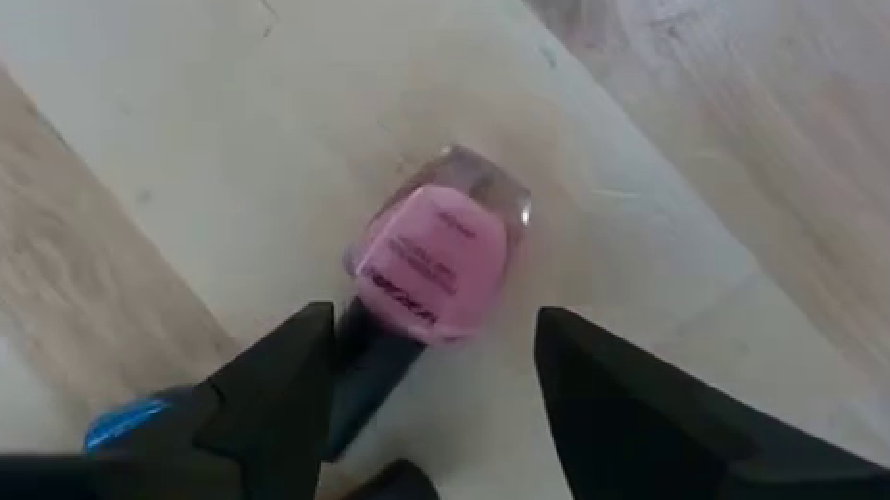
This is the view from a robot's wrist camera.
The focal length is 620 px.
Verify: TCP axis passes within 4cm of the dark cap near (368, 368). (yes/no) Yes.
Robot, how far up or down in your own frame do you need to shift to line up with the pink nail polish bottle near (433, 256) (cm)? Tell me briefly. Moving 1.3cm up aligns it.
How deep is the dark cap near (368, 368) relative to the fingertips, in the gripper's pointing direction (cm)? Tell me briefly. 0.5cm.
